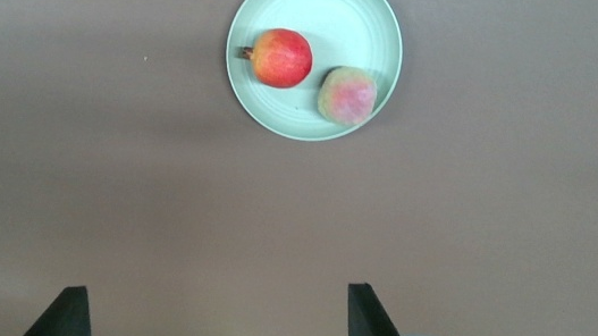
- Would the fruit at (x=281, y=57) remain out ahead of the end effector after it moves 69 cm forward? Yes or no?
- no
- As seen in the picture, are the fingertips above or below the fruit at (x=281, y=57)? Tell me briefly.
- In the picture, the fingertips are below the fruit at (x=281, y=57).
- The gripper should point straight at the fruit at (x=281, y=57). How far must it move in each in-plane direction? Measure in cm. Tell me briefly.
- Roughly 5.5 cm to the right and 10.6 cm up.
